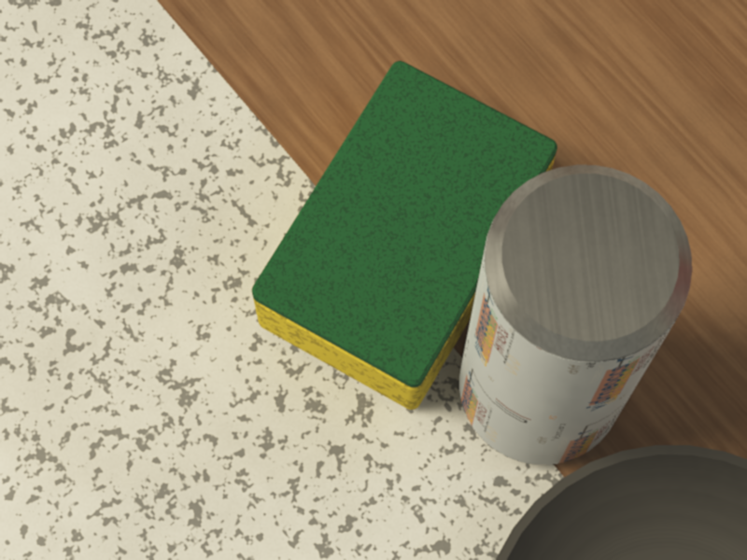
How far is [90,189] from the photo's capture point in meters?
0.572

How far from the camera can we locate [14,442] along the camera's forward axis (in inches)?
21.44

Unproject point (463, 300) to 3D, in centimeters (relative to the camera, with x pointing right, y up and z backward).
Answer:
(2.8, -0.6, -52.2)

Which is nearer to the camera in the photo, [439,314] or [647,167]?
[439,314]

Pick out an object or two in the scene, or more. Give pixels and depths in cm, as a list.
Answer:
- sponge (398, 234): 52.9 cm

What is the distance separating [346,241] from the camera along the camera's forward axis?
528 millimetres

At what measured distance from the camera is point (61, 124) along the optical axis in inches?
22.82

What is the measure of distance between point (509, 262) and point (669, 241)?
1.63 inches

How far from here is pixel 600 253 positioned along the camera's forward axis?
1.387ft

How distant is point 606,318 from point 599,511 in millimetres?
125

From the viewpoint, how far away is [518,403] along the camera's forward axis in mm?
475

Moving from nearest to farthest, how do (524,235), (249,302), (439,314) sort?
(524,235)
(439,314)
(249,302)

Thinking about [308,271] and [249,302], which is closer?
[308,271]

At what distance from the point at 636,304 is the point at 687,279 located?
16 millimetres

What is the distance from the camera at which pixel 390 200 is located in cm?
53.2

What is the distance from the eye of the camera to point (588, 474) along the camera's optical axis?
1.689 feet

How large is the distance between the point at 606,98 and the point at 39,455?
22.8cm

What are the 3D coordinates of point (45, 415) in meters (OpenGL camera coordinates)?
(-0.108, -0.045, -0.547)
